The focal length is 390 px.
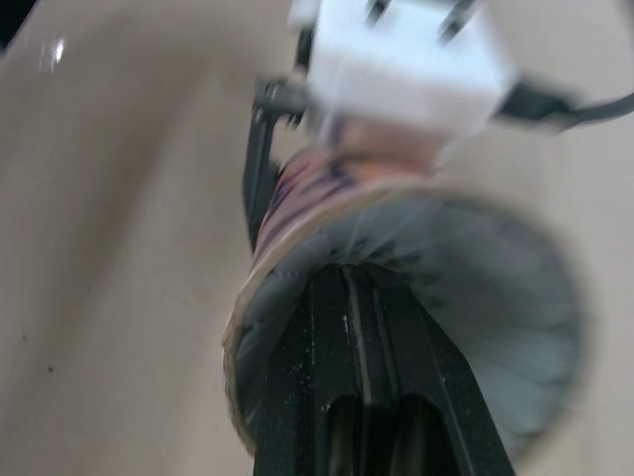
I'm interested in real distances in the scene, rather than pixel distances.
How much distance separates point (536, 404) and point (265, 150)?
12.1cm

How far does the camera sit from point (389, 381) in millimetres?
60

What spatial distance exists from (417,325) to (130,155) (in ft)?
0.638

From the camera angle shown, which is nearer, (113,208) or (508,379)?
(508,379)

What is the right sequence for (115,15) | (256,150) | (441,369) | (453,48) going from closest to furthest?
(441,369)
(453,48)
(256,150)
(115,15)

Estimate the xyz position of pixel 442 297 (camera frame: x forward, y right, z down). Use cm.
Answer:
(9.2, 3.0, 1.3)

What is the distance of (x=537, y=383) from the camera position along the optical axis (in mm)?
78

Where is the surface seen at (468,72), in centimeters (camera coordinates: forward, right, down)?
(7.9, 3.1, -3.4)

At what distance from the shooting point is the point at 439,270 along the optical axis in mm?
90

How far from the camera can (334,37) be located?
8.0cm

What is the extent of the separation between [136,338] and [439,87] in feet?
0.532

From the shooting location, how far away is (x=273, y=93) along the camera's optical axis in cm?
14.0

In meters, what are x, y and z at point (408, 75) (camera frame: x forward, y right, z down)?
(0.079, 0.019, -0.034)

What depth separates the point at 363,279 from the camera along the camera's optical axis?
0.078 m

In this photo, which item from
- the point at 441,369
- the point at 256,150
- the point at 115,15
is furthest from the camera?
the point at 115,15

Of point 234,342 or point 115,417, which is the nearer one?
point 234,342

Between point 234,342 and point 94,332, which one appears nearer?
point 234,342

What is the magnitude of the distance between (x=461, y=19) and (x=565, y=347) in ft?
0.252

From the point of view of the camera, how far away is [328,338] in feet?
0.208

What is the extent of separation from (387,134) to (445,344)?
0.046 meters

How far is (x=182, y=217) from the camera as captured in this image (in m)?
0.203

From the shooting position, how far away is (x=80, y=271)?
180 mm

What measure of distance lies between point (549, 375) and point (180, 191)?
18.5 centimetres
